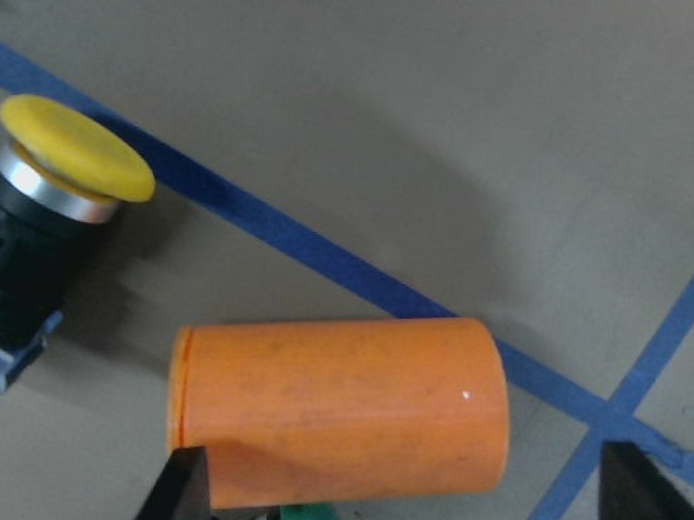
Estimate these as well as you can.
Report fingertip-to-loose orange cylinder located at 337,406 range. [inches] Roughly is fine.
1 inch.
